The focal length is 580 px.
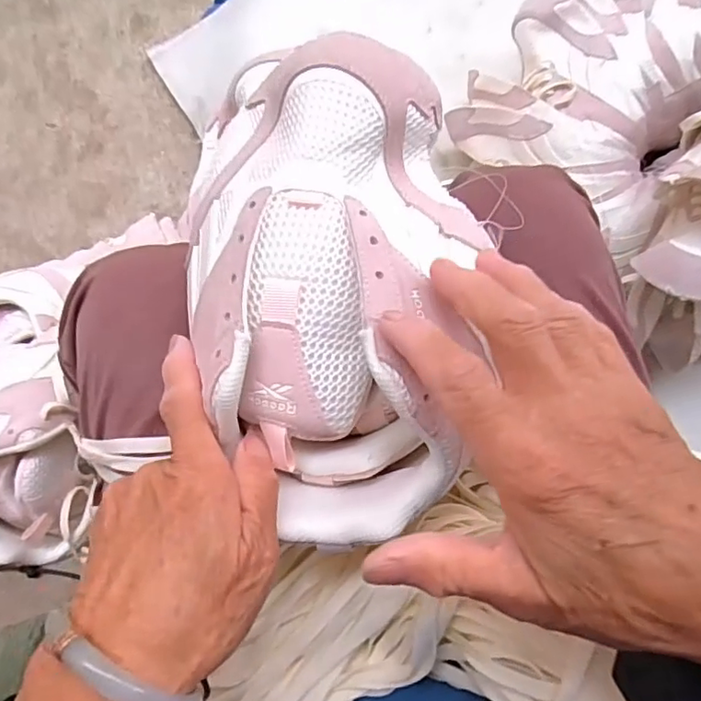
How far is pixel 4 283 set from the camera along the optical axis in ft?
1.636

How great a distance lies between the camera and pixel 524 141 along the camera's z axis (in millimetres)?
676

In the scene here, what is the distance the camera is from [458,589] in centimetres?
19.2

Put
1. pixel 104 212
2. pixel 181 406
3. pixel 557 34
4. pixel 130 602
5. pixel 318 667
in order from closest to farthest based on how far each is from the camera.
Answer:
pixel 130 602, pixel 181 406, pixel 318 667, pixel 557 34, pixel 104 212

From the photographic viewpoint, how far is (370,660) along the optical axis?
307 millimetres

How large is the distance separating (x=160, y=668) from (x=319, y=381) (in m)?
0.122

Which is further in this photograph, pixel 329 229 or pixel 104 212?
pixel 104 212

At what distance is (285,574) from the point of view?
0.310m

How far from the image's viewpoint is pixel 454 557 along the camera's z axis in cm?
19.3

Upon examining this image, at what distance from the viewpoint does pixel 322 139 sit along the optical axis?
0.263m

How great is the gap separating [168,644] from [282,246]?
0.161 metres

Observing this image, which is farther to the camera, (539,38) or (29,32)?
(29,32)

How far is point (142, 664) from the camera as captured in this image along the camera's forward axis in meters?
0.202

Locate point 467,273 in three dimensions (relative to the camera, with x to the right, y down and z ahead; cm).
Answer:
(4.6, -3.0, 22.9)

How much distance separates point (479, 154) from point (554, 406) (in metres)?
0.596

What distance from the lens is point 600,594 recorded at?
18.3 centimetres

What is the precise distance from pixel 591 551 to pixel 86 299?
11.46 inches

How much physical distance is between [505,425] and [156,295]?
7.94 inches

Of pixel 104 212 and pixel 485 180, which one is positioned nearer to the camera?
pixel 485 180

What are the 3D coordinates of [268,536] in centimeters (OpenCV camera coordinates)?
(-3.3, 7.5, 23.3)

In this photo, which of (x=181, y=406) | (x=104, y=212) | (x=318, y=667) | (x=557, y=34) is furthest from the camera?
(x=104, y=212)

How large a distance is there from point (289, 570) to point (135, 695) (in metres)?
0.119

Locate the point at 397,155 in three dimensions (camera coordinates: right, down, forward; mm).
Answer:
(24, -97, 287)
